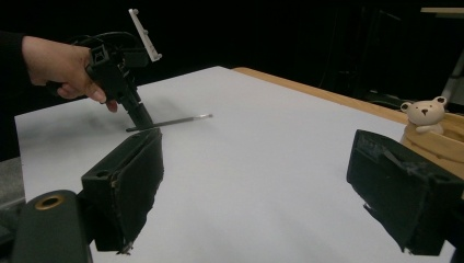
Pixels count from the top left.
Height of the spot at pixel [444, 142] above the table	7.3cm
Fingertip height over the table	13.7cm
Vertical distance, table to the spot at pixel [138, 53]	12.5cm
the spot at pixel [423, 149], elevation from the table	5.8cm
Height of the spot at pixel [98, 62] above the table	12.2cm
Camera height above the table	19.9cm
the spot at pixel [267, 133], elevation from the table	0.0cm
